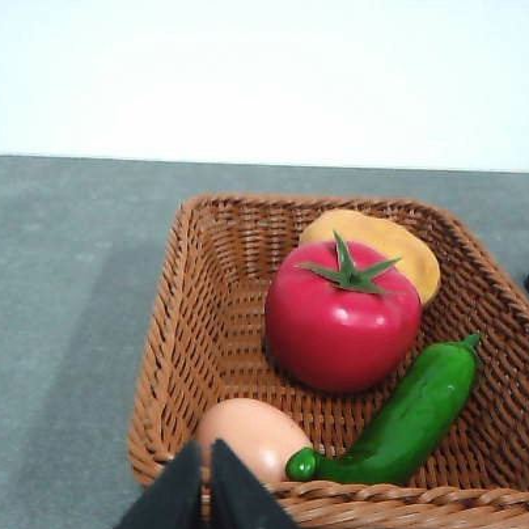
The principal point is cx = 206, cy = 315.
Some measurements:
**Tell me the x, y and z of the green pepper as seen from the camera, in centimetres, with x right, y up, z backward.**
(8.7, -5.6, -26.9)

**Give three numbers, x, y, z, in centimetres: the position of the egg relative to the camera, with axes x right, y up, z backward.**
(2.3, -5.0, -24.7)

